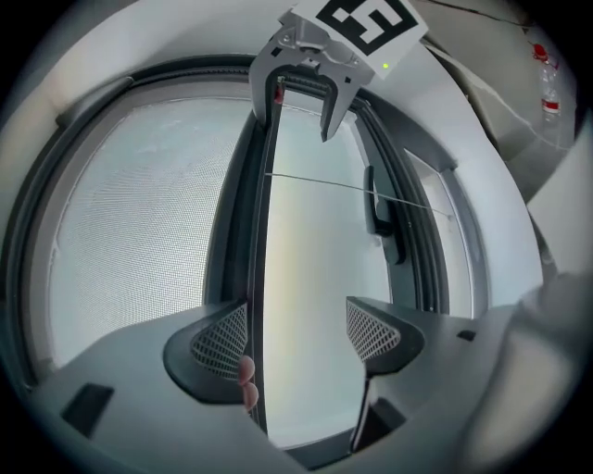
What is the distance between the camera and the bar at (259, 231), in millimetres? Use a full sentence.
The z-distance from the camera to the bar at (259, 231) is 104 mm.
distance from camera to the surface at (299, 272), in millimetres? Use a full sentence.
The depth of the surface at (299, 272) is 186 mm.
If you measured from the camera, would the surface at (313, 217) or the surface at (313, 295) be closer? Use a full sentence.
Looking at the surface at (313, 217) and the surface at (313, 295), the camera sits closer to the surface at (313, 295).
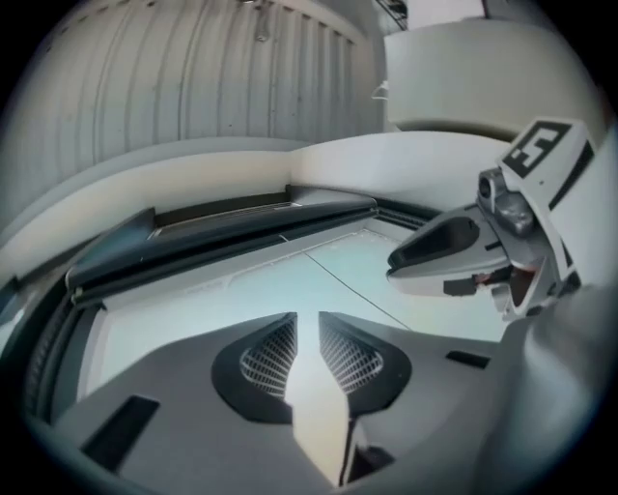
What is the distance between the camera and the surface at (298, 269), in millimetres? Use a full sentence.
The z-distance from the camera to the surface at (298, 269) is 305 mm.
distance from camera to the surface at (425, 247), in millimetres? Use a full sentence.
The depth of the surface at (425, 247) is 136 mm.
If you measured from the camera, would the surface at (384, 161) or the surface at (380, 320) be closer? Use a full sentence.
Looking at the surface at (384, 161) and the surface at (380, 320), the camera sits closer to the surface at (380, 320).
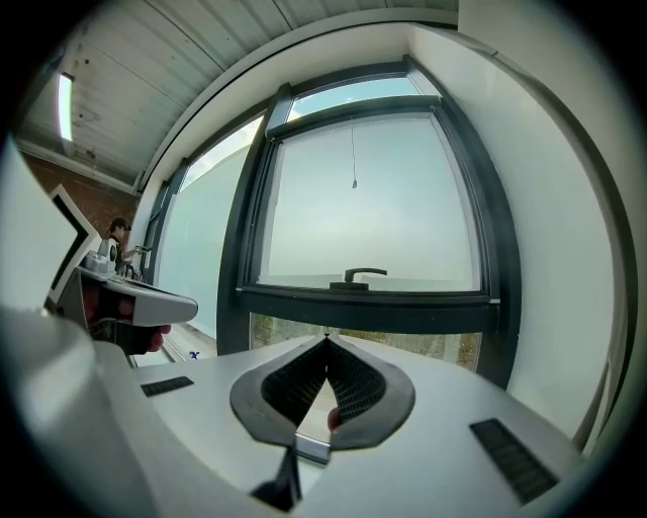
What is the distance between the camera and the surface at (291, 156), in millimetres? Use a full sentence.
The z-distance from the camera to the surface at (291, 156) is 674 mm.
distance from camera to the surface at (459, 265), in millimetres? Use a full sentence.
The depth of the surface at (459, 265) is 372 mm.
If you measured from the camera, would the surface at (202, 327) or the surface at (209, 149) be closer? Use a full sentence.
Looking at the surface at (202, 327) and the surface at (209, 149), the camera sits closer to the surface at (202, 327).
